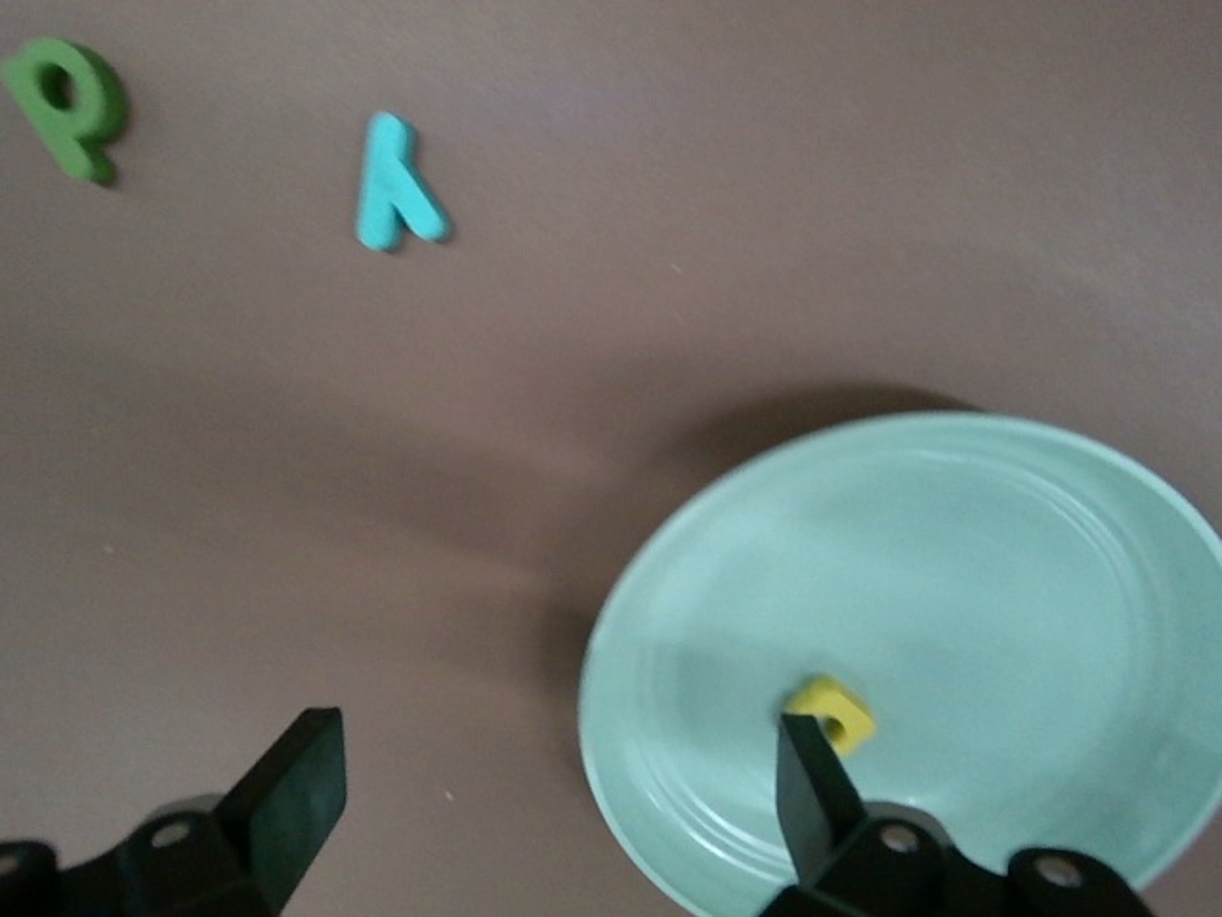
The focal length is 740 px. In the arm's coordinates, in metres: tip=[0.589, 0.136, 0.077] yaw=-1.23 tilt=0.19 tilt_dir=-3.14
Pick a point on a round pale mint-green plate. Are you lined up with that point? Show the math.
Round pale mint-green plate: pixel (1012, 591)
Where the gripper would land: (595, 572)
Offset right in the picture ~ 0.131 m
Offset up in the picture ~ -0.002 m
Picture right, in the arm's axes = (cos(yaw), sin(yaw)) = (cos(-1.23), sin(-1.23)) = (0.334, -0.942)
Picture up, in the arm's axes = (-sin(yaw), cos(yaw)) = (0.942, 0.334)
Move = offset right * picture right + offset up * picture up = 0.131 * (0.334, -0.942) + (-0.002) * (0.942, 0.334) = (0.042, -0.124) m
New position = tip + move = (0.589, 0.136) + (0.042, -0.124) = (0.631, 0.012) m
Length of the move = sqrt(0.042**2 + (-0.124)**2) = 0.131 m
Lined up (within 0.02 m)? 0.131 >= 0.02, so no
